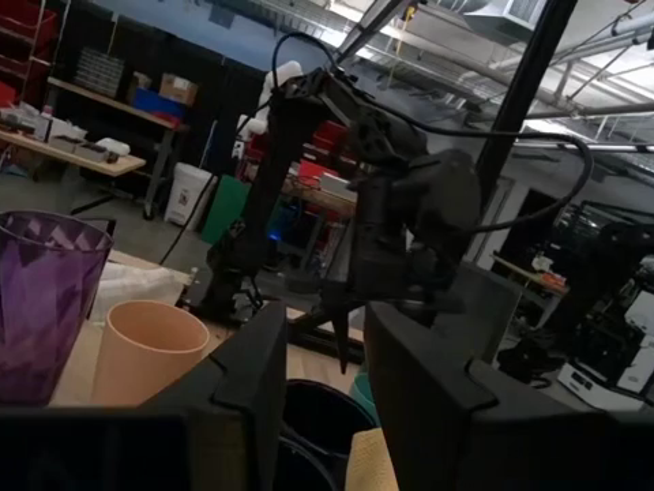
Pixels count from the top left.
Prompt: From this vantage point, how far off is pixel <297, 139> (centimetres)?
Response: 70.0 centimetres

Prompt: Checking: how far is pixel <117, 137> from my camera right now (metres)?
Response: 4.690 metres

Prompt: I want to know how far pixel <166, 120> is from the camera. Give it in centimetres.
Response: 456.4 centimetres

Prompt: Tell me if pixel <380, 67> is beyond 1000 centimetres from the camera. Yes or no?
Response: no

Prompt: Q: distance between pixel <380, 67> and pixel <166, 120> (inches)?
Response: 104.7 inches

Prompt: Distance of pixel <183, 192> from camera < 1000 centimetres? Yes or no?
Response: yes

